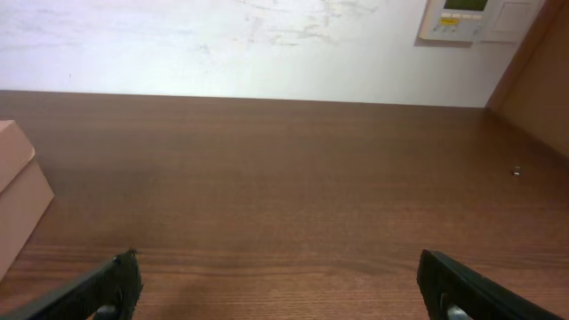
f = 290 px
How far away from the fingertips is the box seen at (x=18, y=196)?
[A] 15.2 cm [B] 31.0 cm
B
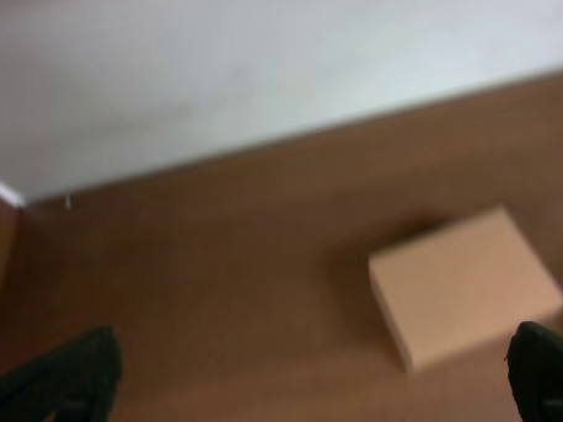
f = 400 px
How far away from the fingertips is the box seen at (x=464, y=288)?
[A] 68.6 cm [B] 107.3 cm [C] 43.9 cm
C
